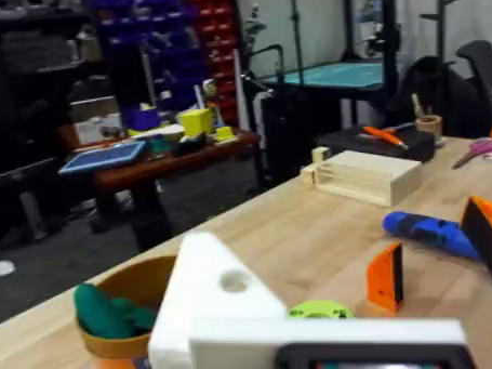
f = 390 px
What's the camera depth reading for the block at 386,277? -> 46 cm
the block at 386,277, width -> 4 cm
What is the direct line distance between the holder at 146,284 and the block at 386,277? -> 28 cm
